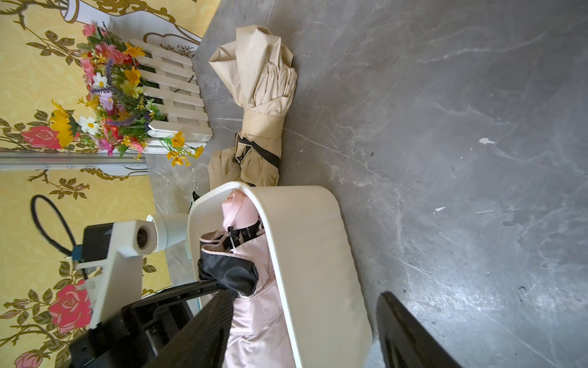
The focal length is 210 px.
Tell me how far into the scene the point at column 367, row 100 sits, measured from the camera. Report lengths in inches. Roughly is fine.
About 10 inches

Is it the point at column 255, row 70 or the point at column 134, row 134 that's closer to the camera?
The point at column 255, row 70

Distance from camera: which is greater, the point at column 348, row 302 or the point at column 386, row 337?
The point at column 348, row 302

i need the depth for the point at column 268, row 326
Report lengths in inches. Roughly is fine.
About 7 inches

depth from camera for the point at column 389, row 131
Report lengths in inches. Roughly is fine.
About 9 inches

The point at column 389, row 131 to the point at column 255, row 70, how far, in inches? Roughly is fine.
About 7 inches

